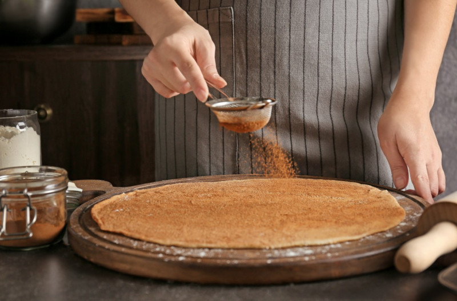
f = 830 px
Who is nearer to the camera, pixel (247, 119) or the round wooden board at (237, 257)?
The round wooden board at (237, 257).
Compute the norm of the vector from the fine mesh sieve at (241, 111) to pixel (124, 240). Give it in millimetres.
Close to 258 millimetres.
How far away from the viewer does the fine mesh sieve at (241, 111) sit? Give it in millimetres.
It's 1113 millimetres away.
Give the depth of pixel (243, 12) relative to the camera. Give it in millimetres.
The camera is 1267 millimetres from pixel (243, 12).
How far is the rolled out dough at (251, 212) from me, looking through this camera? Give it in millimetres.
I'd say 1044 millimetres.
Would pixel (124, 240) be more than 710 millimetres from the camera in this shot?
yes
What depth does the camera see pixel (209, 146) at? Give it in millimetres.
1306 millimetres, roughly.
